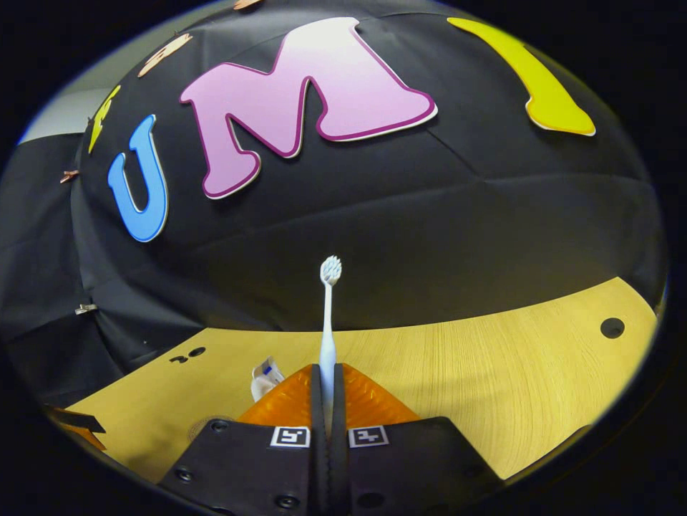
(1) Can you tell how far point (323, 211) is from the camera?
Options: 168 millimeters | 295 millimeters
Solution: 295 millimeters
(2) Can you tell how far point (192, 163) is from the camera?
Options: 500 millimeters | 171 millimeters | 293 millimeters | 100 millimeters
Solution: 293 millimeters
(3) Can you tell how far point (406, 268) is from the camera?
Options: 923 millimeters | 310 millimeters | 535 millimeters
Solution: 310 millimeters
